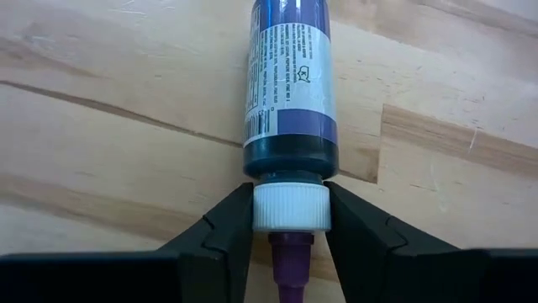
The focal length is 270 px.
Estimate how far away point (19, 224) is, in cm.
9.5
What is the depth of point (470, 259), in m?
0.039
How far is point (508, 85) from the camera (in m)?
0.159
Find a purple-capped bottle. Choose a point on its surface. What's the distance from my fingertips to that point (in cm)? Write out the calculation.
Where the fingertips would meet: at (295, 198), depth ≈ 10.9 cm
Purple-capped bottle: at (290, 146), depth ≈ 8.5 cm
Forward = object depth − fingertip depth = 8.5 − 10.9 = -2.4 cm
Right of the fingertips ≈ -0.4 cm
Down from the fingertips ≈ -2.0 cm
Total distance = √(forward² + right² + down²) = √((-2.4)² + (-0.4)² + (-2.0)²) = 3.1 cm
